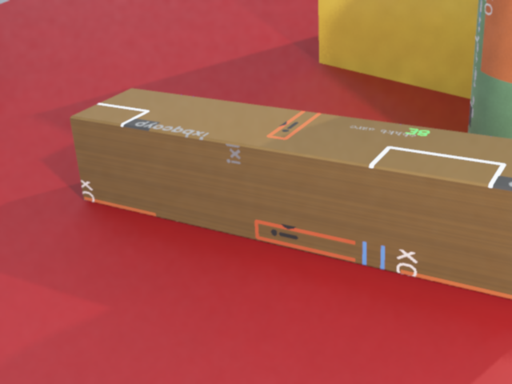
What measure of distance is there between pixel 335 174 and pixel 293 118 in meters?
0.045

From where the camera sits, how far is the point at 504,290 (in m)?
0.232

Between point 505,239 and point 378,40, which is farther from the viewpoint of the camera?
point 378,40

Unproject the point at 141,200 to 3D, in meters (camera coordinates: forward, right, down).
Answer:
(0.298, -0.047, 0.003)

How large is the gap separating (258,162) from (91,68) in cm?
28.8

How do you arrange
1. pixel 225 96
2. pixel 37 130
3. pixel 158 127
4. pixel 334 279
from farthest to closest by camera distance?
pixel 225 96 > pixel 37 130 > pixel 158 127 > pixel 334 279

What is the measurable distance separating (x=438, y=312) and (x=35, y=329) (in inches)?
5.08

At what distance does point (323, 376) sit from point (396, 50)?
281 mm

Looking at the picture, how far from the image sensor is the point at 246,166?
264mm

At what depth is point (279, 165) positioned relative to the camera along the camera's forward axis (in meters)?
0.256

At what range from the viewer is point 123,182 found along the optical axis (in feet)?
0.981

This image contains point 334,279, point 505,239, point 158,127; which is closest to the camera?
point 505,239

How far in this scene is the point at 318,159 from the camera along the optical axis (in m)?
0.247

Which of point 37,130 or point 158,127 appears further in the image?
point 37,130

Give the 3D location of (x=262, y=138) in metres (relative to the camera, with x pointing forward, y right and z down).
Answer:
(0.265, 0.002, -0.019)

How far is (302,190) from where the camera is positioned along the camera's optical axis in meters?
0.256

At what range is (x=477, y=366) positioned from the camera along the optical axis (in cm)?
20.5

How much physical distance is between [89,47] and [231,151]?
34.2 centimetres

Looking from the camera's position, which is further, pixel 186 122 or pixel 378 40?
pixel 378 40

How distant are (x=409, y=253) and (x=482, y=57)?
0.096 meters

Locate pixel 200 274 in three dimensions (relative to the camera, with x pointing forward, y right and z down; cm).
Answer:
(25.7, -2.0, 2.9)

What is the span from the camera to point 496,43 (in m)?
0.279

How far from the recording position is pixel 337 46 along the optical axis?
0.476 meters
